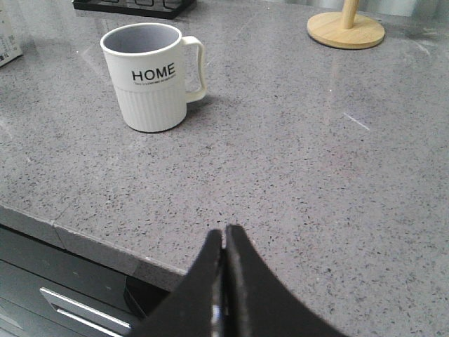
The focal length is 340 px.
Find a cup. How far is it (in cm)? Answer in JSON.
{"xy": [144, 55], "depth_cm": 32.9}
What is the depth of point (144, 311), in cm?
38.1
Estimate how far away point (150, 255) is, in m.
0.276
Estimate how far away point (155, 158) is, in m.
0.363
